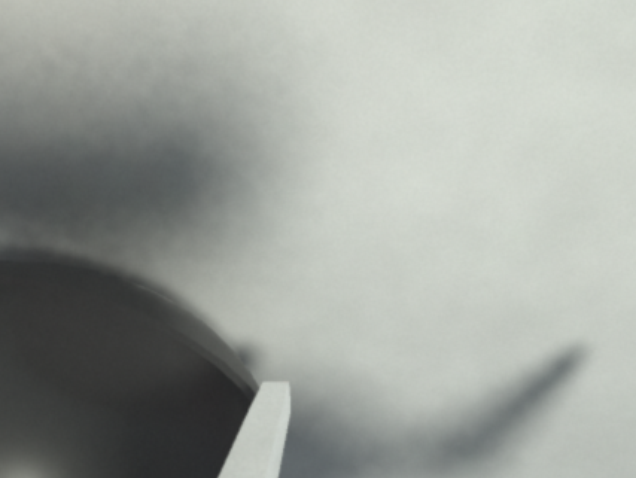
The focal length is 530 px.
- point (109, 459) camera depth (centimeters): 22.0
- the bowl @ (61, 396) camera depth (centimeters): 21.3
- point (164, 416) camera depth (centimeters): 21.5
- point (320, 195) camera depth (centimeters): 14.9
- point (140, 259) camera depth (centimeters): 17.1
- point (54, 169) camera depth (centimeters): 15.3
